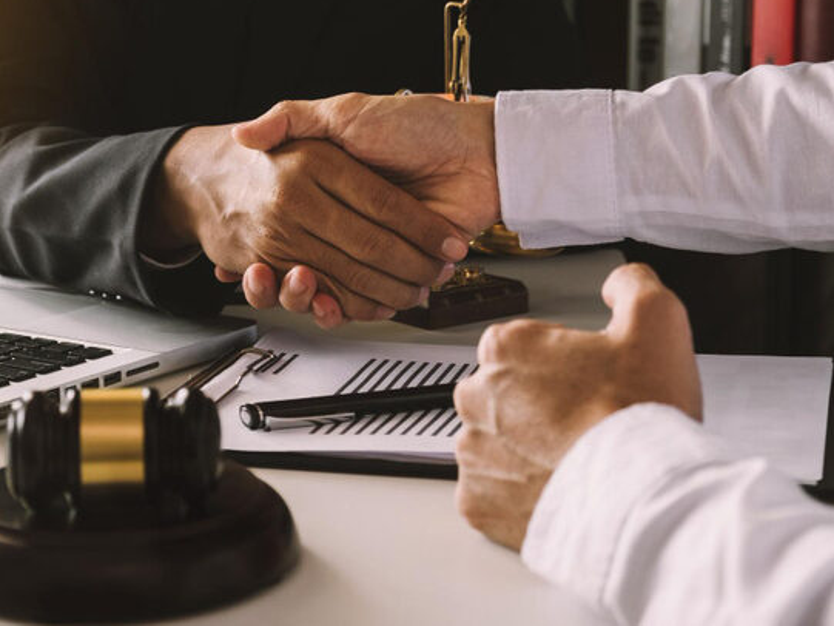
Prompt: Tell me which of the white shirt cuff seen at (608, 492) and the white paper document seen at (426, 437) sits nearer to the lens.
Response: white shirt cuff

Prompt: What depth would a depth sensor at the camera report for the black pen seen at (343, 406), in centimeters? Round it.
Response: 91

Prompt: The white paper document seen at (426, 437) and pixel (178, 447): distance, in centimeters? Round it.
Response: 17

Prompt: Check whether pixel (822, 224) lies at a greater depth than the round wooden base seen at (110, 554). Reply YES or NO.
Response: YES

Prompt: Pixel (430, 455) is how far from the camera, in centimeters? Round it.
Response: 86

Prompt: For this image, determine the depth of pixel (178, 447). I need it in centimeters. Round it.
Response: 74

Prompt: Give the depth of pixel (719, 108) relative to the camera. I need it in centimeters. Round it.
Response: 108

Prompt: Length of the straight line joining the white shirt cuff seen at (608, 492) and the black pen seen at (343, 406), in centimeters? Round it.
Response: 21

